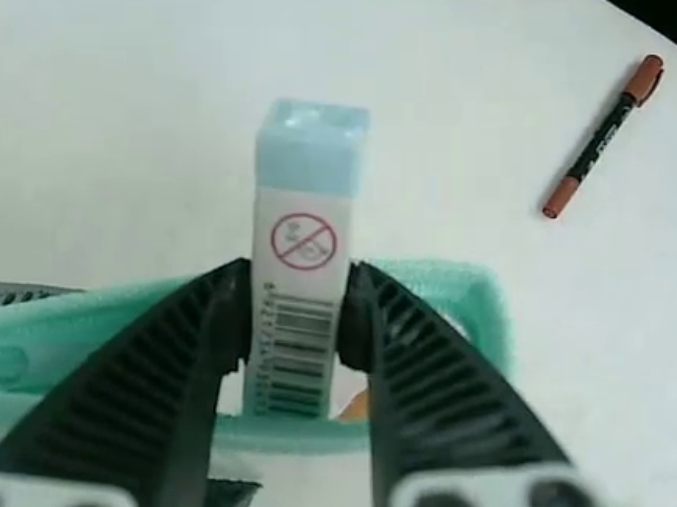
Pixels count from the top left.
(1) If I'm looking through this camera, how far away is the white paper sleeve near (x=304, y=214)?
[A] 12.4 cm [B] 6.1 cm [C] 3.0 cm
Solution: A
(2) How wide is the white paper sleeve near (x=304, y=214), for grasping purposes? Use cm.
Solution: 1.6 cm
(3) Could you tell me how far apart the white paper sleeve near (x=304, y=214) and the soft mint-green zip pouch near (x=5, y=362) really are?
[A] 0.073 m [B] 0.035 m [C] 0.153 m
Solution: A
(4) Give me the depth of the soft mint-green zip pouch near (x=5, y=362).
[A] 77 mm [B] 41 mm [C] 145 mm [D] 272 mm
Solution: C
